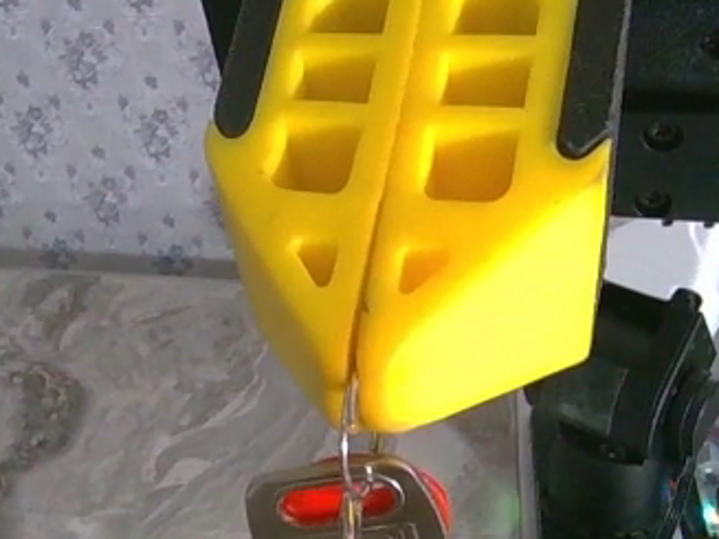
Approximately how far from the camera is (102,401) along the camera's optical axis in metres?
0.581

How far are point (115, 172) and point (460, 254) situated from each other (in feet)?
2.398

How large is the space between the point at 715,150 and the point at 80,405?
1.664 ft

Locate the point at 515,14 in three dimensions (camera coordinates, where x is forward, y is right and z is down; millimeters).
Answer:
(114, 20, -33)

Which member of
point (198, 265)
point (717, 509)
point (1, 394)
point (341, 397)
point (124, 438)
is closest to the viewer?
point (341, 397)

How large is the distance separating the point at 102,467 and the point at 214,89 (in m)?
0.349

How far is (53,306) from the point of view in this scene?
69.0 cm

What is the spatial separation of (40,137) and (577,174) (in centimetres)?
75.4

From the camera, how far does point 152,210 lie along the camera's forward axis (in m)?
0.797

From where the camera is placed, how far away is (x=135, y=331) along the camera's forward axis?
2.165 feet

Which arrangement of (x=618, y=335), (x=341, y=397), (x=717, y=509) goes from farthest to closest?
1. (x=717, y=509)
2. (x=618, y=335)
3. (x=341, y=397)

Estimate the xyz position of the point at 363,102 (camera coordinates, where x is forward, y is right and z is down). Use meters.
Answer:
(0.113, 0.000, -0.022)

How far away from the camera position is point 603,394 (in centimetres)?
39.5

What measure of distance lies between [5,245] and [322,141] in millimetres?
802

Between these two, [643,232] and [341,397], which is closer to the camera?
[341,397]

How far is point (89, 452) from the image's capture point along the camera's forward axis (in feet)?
1.761

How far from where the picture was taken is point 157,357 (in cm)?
62.6

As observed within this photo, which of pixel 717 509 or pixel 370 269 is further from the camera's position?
pixel 717 509

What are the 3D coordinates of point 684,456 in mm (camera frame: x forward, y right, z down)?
(404, 153, 88)

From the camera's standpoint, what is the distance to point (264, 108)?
0.364 feet

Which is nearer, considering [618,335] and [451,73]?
[451,73]

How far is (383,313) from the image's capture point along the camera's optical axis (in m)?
0.095
